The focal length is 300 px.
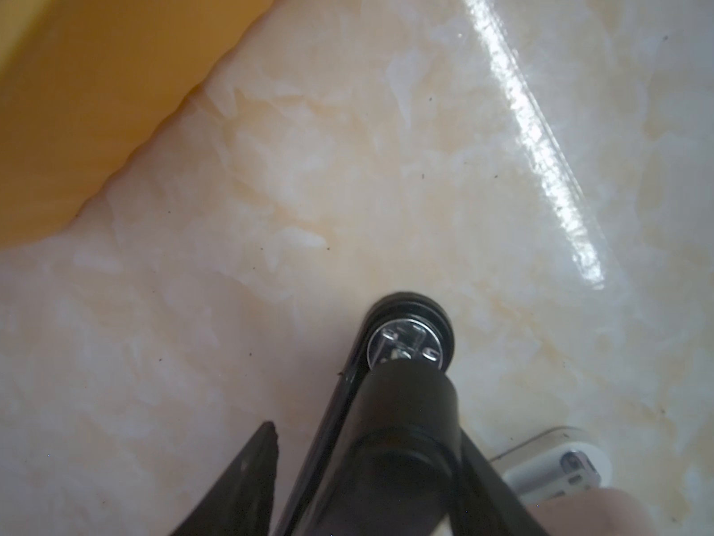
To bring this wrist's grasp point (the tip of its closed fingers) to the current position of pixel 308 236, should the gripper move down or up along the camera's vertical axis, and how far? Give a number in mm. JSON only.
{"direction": "up", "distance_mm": 63}

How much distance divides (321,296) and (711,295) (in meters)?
0.14

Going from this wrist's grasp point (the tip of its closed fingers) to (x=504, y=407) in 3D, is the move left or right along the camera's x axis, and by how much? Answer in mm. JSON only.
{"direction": "right", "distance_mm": 63}

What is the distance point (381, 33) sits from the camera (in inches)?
4.02

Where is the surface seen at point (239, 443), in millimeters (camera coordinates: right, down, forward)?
(-58, 81, 148)

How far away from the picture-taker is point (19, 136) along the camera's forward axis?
0.218ft

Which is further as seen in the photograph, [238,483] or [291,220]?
[291,220]

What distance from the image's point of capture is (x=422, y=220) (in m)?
0.11

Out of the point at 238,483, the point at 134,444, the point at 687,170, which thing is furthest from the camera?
the point at 134,444

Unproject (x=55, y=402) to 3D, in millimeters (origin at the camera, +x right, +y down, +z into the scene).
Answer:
(-159, 66, 158)

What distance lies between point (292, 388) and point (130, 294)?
0.08 metres

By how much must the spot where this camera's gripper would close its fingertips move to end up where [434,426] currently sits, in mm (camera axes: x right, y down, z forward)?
(18, -17, -26)

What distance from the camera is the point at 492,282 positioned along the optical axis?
0.12 metres

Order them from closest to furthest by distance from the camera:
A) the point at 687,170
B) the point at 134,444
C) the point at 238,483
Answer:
the point at 238,483 → the point at 687,170 → the point at 134,444

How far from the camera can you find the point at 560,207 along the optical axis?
0.351 ft

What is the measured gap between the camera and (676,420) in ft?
0.39

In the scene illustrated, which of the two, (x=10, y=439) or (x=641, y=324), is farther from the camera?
(x=10, y=439)

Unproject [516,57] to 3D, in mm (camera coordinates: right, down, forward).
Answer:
(53, -65, 99)

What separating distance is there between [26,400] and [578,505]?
0.847 feet

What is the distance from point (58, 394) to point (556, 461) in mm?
239

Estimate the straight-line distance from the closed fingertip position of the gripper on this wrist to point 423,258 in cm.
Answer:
6.4

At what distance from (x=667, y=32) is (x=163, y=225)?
18.9 cm

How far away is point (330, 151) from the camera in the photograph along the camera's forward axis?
0.369 feet

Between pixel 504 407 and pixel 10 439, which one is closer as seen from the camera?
pixel 504 407

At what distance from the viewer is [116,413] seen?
15.4 cm

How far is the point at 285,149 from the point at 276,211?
0.02 meters

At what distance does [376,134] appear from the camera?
0.11 meters
